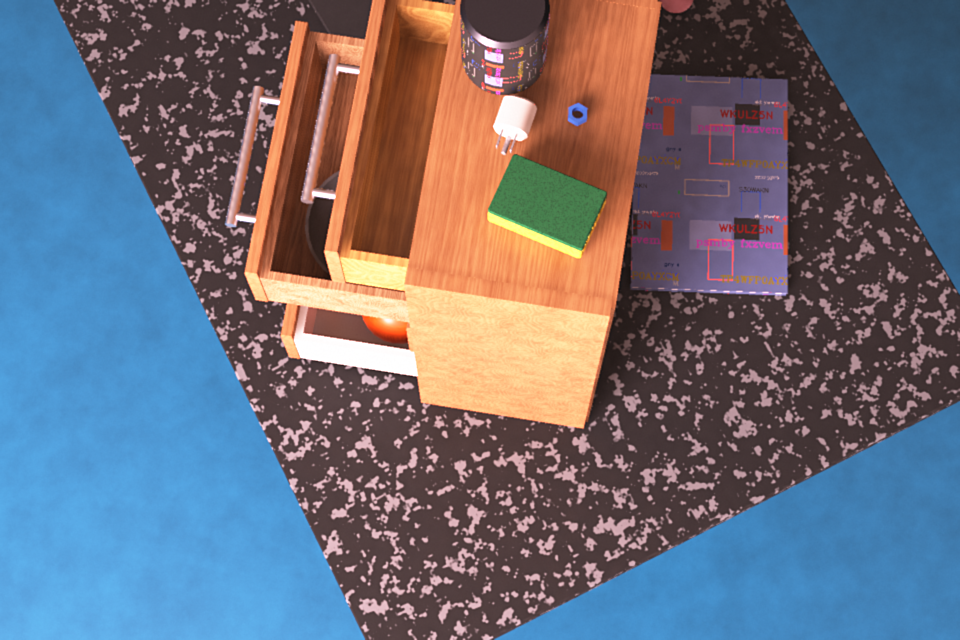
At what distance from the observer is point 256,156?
218.0 centimetres

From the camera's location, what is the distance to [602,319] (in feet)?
5.46

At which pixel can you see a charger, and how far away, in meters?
(514,120), 1.671 meters

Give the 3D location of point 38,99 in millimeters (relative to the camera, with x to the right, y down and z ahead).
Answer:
(-668, -334, 2960)

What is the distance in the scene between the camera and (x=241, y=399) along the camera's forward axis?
283.9 cm

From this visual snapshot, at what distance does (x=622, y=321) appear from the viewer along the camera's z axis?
213.0cm

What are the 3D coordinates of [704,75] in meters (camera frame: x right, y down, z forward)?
(0.253, -0.275, 2.203)

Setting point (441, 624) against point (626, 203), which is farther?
point (441, 624)

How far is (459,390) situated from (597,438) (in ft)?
0.57

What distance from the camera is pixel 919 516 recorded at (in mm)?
2792

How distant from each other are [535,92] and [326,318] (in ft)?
1.64

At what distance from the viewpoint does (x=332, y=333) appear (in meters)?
2.11

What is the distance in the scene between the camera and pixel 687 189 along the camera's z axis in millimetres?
2158

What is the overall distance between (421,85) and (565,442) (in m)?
0.47

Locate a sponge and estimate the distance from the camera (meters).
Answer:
(547,205), 1.650 meters

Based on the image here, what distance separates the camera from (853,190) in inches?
85.34

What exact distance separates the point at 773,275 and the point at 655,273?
5.06 inches

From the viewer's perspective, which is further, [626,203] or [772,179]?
[772,179]

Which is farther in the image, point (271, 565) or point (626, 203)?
point (271, 565)
